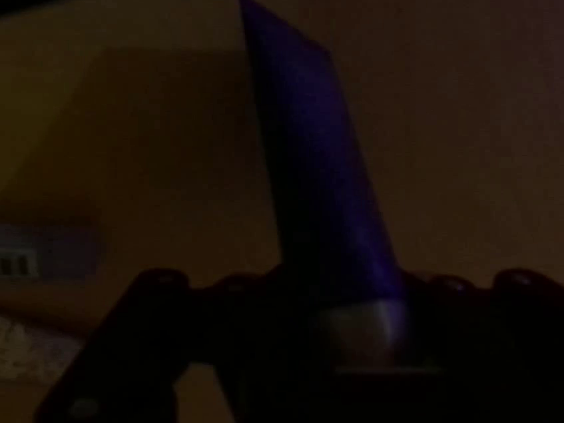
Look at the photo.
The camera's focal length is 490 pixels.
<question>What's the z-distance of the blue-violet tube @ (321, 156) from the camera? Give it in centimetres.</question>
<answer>It's roughly 12.9 cm from the lens.</answer>
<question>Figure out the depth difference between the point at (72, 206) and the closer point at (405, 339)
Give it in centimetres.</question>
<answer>Around 6.8 cm, I think.</answer>
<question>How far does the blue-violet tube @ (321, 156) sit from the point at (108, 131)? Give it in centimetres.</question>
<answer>Best guess: 8.4 cm.</answer>
